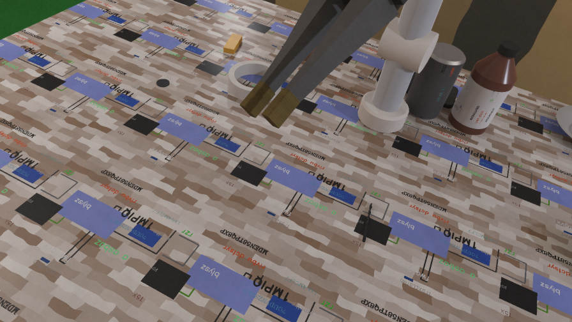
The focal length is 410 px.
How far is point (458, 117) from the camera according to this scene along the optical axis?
0.723 meters

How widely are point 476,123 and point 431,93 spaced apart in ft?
0.318

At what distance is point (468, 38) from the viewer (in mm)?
1147

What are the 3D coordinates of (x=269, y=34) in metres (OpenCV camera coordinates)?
(-0.037, -0.274, 0.887)

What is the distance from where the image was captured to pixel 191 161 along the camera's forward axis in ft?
1.978

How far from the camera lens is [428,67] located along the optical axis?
67.6cm

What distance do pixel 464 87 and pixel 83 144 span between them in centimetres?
61.9

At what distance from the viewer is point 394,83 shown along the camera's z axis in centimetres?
64.7

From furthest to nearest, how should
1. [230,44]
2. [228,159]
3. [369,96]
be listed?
[230,44]
[369,96]
[228,159]

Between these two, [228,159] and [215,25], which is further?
[215,25]

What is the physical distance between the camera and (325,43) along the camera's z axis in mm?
292

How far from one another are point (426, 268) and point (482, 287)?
72 millimetres

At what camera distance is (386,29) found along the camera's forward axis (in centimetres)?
60.5

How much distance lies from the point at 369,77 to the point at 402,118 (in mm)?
164

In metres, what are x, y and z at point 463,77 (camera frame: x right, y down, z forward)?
(0.372, -0.174, 0.860)

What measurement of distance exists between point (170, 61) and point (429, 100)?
1.566 feet

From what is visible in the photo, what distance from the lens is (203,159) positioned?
61.0 centimetres

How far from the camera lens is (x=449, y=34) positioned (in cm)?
116.4

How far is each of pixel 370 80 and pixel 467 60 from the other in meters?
0.536

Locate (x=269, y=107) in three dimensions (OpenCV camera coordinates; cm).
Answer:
(-1.1, -3.8, 28.9)

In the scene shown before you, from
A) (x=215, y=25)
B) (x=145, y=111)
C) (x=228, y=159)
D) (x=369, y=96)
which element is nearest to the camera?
(x=228, y=159)

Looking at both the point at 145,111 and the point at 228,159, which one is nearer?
the point at 228,159
